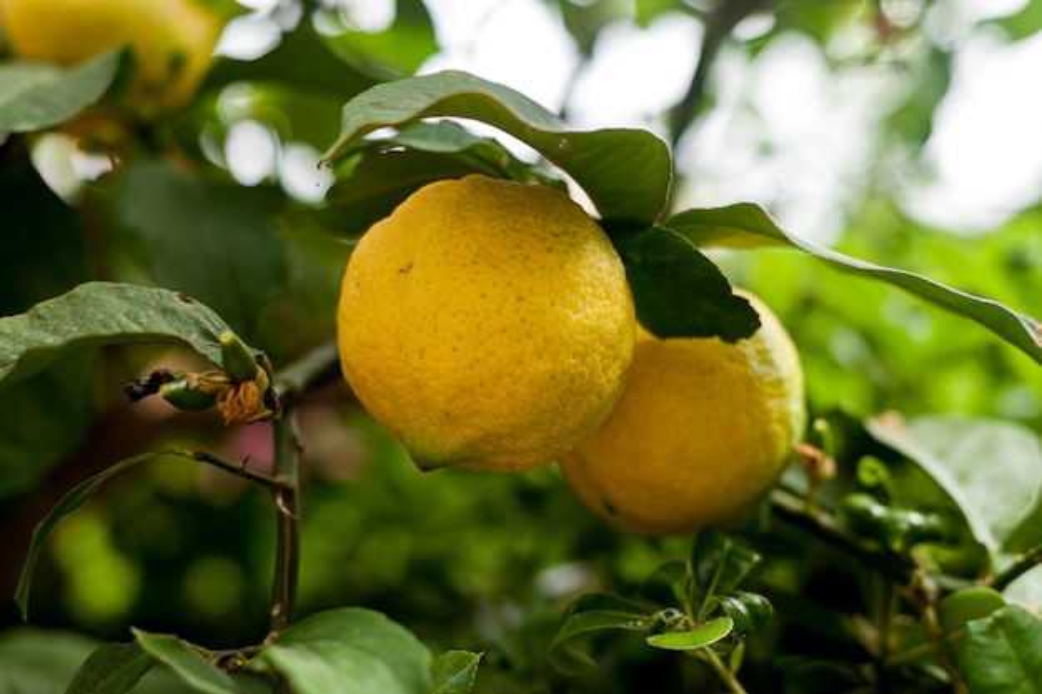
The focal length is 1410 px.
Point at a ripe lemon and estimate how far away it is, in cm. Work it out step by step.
Location: (485, 325)
Endpoints: (358, 245), (615, 401)
Span in pixels = √((615 - 358)² + (401 - 245)²) = 301 px
Real span ≈ 7.1 cm
Depth = focal length × real span / span in pixels = 1410 × 7.1 / 301 = 33.3 cm
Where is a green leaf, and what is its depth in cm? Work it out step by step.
Location: (576, 153)
Endpoints: (360, 94), (669, 180)
Span in pixels = √((669 - 360)² + (180 - 94)²) = 321 px
Real span ≈ 7.5 cm
Depth = focal length × real span / span in pixels = 1410 × 7.5 / 321 = 32.9 cm
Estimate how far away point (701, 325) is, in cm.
36.8
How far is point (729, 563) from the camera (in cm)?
36.8
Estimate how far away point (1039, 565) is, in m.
0.39
